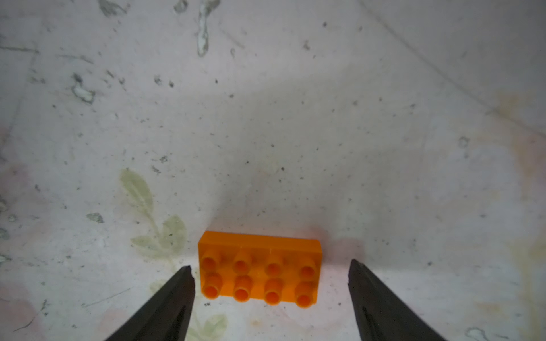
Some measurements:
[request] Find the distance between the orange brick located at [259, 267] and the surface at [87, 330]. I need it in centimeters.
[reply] Close to 14.0 cm.
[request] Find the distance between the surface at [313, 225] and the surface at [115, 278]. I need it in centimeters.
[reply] Close to 12.7 cm.
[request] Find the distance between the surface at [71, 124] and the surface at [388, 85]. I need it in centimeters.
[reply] Close to 15.2 cm.
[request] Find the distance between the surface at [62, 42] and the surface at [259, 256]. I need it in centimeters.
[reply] Close to 13.0 cm.
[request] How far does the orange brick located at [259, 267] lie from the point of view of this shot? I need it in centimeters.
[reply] Roughly 9.7 cm from the viewpoint.
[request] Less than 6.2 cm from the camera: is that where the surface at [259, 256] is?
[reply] nope
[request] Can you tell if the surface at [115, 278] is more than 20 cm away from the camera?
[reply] nope
